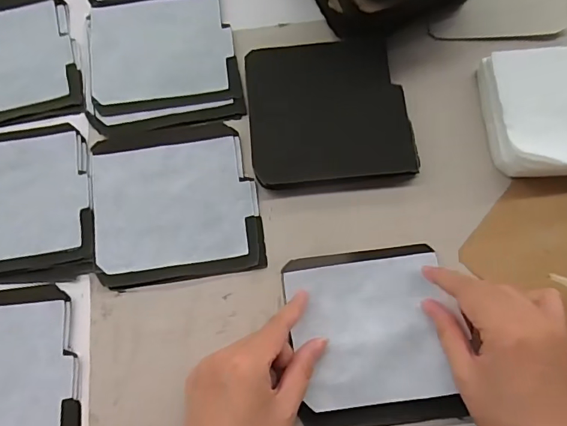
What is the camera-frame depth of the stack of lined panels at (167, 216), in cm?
39.1
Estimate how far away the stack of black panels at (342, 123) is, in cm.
39.3
